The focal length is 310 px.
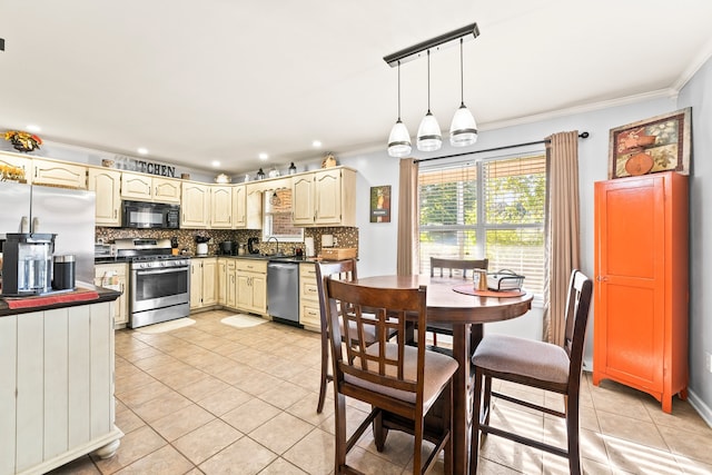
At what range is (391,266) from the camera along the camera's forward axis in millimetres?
4043

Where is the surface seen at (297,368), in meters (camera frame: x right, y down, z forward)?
(-0.55, 1.23, 2.93)

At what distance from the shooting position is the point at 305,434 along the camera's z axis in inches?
76.5

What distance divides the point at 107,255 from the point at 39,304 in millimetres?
3403

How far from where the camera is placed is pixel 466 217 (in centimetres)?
357

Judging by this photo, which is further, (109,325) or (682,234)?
(682,234)

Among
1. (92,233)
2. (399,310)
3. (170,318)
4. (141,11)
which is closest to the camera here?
(399,310)

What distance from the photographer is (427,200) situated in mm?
3836

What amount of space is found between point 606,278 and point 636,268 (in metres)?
0.21

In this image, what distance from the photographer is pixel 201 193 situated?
17.3 ft

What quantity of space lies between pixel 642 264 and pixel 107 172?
19.4 feet

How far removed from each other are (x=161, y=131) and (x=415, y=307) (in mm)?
3830

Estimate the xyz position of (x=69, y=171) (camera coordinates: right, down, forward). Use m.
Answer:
(-3.57, -0.82, 3.89)

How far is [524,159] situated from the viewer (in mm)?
3248

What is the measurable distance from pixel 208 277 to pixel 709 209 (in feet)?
18.9

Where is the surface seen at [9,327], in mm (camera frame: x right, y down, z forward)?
(-1591, 414, 1436)

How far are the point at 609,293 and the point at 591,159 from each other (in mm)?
1244

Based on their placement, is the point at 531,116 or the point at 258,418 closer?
the point at 258,418

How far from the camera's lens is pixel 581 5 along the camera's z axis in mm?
1662

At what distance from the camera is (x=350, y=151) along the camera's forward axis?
14.6ft

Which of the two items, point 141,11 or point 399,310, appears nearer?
point 399,310

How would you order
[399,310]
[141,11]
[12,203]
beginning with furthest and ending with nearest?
[12,203] > [141,11] > [399,310]

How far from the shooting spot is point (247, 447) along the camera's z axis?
182cm
